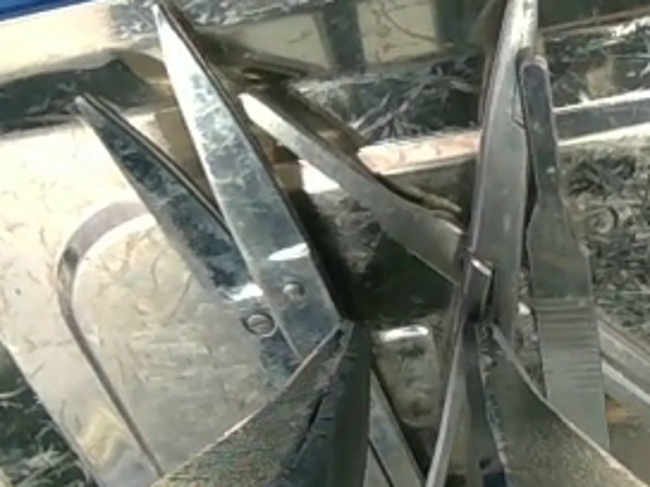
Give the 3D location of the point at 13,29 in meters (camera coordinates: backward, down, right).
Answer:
(-0.131, -0.029, -0.042)

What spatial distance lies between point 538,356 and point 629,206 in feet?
0.11

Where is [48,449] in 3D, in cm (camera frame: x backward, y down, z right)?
(-18.7, 3.8, -5.1)

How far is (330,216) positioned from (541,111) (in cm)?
3.6

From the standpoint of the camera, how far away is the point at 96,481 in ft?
0.63

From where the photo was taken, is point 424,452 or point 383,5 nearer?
point 383,5

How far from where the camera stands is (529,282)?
0.480 feet

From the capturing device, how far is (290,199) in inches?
5.64

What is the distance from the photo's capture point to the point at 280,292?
15.3cm

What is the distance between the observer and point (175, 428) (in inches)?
7.06

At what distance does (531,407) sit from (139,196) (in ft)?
0.24

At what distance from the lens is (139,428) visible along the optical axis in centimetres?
18.1

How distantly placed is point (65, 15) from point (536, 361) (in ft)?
0.30

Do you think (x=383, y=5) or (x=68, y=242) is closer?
(x=383, y=5)

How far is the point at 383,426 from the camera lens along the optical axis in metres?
0.17

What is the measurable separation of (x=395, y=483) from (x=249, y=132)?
3.07 inches

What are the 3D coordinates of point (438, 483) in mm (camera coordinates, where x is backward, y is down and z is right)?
(-177, 45, 22)

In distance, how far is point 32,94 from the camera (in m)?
0.14

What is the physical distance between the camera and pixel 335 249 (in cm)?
14.8
